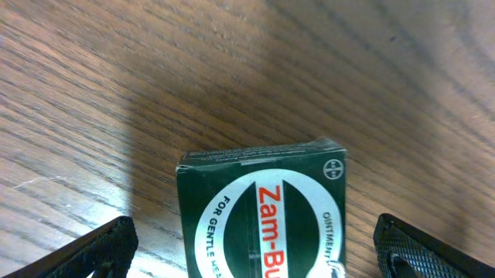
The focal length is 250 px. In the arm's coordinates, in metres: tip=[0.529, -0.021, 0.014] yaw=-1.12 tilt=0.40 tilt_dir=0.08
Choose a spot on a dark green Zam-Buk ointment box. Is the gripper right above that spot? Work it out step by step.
Dark green Zam-Buk ointment box: at (261, 194)
Going straight down, the gripper lands at: (247, 228)
Gap right in the picture ≈ 0.005 m
Gap up in the picture ≈ 0.014 m
Picture right, in the arm's axes = (cos(yaw), sin(yaw)) = (cos(-1.12), sin(-1.12)) = (0.436, -0.900)
Picture up, in the arm's axes = (-sin(yaw), cos(yaw)) = (0.900, 0.436)
Move = gap right × picture right + gap up × picture up = 0.005 × (0.436, -0.900) + 0.014 × (0.900, 0.436) = (0.015, 0.002) m
New position = tip + move = (0.529, -0.021) + (0.015, 0.002) = (0.544, -0.019) m
Distance to move = √(0.015² + 0.002²) = 0.015 m
Lined up (within 0.02 m)? 0.015 < 0.02, so yes
